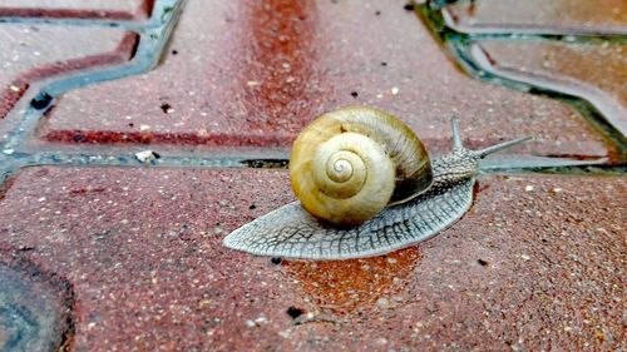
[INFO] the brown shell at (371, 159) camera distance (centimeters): 17
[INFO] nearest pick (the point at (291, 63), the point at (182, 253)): point at (182, 253)
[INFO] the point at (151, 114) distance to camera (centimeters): 19
